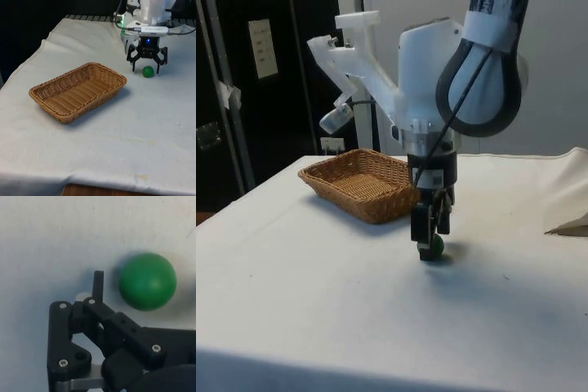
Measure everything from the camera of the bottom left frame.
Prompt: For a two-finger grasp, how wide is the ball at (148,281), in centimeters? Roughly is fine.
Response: About 4 cm.

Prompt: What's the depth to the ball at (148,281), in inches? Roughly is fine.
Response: Looks like 8 in.

